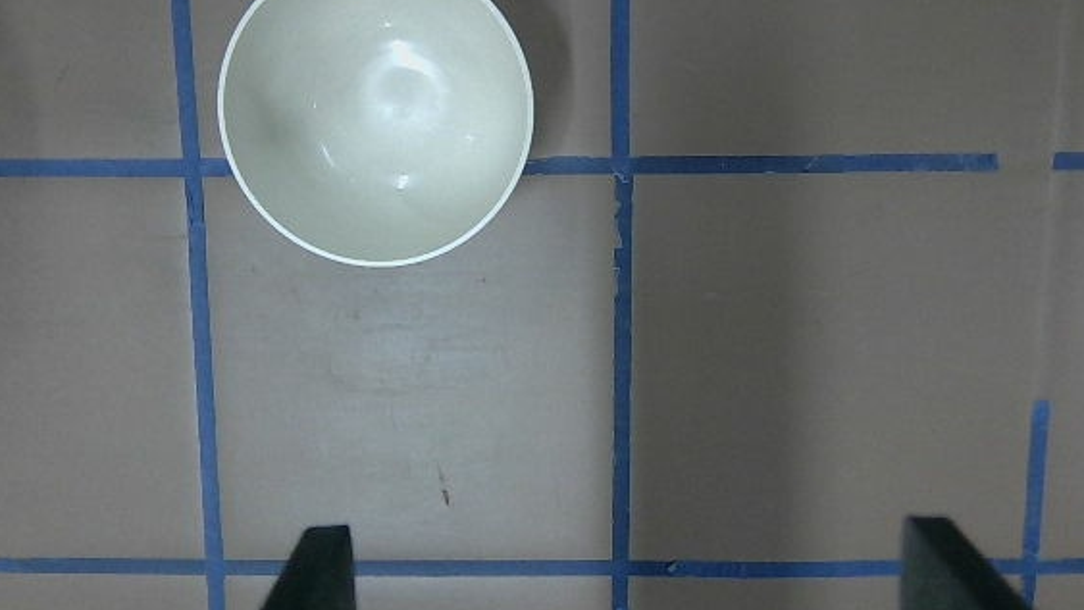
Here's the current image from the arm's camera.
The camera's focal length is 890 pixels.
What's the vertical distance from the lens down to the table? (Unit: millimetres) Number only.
495

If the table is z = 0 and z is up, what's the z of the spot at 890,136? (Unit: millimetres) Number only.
0

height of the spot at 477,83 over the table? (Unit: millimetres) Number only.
15

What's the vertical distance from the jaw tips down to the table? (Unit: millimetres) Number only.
345

